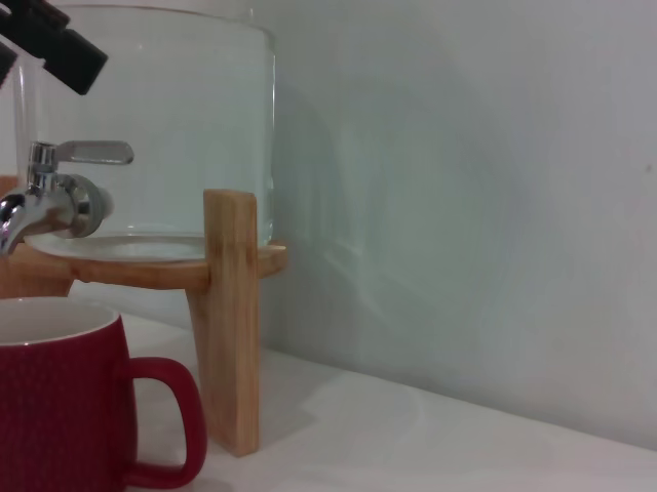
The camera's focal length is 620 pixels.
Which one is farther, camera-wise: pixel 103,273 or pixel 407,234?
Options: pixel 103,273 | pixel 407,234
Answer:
pixel 407,234
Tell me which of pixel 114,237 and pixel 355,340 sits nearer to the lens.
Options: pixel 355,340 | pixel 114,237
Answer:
pixel 114,237
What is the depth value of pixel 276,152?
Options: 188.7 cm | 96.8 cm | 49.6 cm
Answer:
49.6 cm
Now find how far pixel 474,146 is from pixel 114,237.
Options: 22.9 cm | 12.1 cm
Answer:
22.9 cm
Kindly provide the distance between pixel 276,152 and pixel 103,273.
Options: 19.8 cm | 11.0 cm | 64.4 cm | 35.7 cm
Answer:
19.8 cm
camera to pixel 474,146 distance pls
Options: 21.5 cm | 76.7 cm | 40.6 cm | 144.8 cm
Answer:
40.6 cm
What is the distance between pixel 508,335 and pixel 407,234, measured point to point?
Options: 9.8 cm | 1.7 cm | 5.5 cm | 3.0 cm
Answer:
9.8 cm
